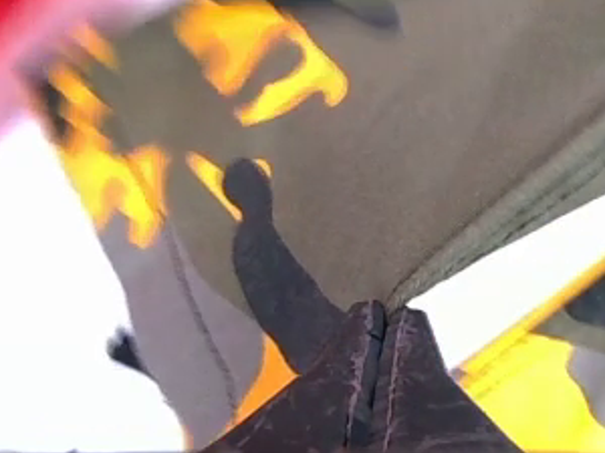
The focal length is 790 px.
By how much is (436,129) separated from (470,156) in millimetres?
13

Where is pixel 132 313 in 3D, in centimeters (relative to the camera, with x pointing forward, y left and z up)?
(26.7, 5.4, -2.8)

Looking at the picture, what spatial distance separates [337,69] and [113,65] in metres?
0.073

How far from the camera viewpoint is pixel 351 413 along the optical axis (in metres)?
0.092

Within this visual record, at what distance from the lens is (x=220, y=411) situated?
242 millimetres

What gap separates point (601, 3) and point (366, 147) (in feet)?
0.258

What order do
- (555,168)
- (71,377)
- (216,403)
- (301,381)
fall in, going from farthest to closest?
1. (71,377)
2. (216,403)
3. (555,168)
4. (301,381)

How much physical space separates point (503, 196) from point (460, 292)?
5.0 centimetres

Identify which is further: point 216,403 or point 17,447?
point 17,447

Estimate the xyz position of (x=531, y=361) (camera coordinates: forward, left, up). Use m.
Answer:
(0.253, -0.075, -0.045)

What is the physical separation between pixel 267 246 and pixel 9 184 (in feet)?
0.329

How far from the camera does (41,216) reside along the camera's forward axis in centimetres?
28.3

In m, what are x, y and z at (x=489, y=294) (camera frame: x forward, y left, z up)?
(0.253, -0.061, -0.022)

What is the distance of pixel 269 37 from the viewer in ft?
0.815

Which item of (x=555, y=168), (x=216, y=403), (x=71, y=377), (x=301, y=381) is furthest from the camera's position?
(x=71, y=377)

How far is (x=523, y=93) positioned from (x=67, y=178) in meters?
0.152

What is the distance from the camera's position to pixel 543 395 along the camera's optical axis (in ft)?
0.831

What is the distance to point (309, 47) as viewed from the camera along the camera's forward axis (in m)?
0.244

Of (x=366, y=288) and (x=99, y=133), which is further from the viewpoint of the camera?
(x=99, y=133)

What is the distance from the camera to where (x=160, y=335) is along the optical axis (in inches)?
10.20

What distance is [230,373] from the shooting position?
0.240 m

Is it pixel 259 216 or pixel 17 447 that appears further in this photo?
pixel 17 447

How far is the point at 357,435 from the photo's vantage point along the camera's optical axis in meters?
0.086
